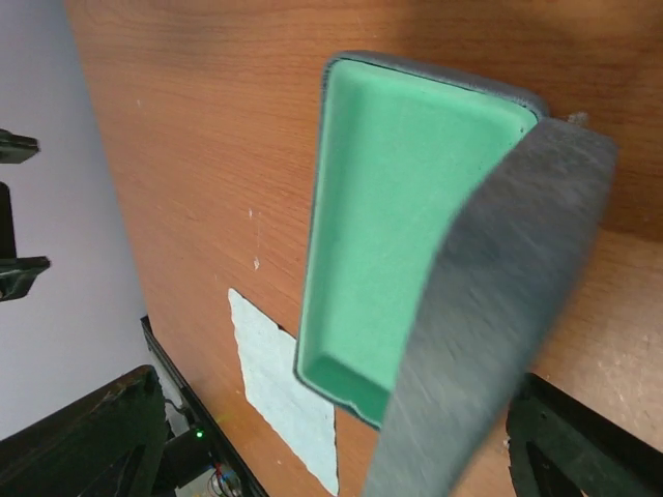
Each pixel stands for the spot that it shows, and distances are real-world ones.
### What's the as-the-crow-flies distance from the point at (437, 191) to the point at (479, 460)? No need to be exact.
Approximately 12 centimetres.

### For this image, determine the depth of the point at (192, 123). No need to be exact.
30 centimetres, roughly.

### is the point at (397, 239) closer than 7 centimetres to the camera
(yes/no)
no

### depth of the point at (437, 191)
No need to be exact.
It's 13 centimetres away.

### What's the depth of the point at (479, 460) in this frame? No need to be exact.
About 18 centimetres.

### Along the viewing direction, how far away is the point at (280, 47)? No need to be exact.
Looks like 19 centimetres.

